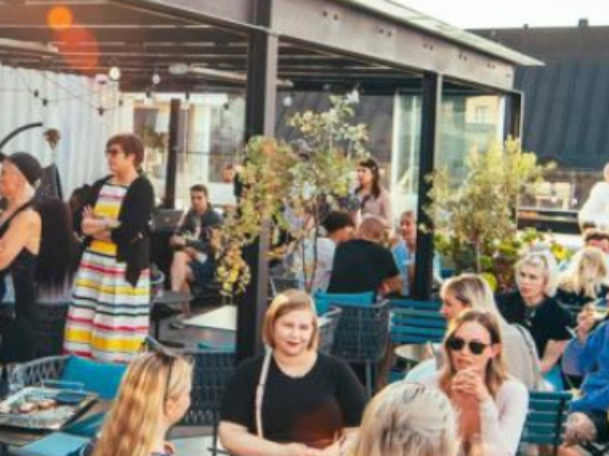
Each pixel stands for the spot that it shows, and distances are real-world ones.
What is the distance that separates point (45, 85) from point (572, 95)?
41.9ft

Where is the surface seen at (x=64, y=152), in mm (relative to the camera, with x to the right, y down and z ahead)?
(-3532, -1097, 14396)

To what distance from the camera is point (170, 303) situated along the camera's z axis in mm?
7142

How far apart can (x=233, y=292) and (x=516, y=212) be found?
340cm

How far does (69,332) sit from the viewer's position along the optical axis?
16.7ft

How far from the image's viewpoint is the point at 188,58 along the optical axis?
32.8ft

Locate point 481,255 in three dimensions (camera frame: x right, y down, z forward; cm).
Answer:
(118, 18, 751)

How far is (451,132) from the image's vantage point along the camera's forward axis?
15894mm

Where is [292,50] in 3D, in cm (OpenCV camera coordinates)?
(-15, -146, 839)

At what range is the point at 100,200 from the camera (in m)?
5.25

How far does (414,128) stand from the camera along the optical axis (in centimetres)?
1802

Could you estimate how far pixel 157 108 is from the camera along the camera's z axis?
1640cm

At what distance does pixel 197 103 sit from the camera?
16.7 m

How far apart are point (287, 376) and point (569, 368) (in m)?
2.78

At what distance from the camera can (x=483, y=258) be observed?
752 cm
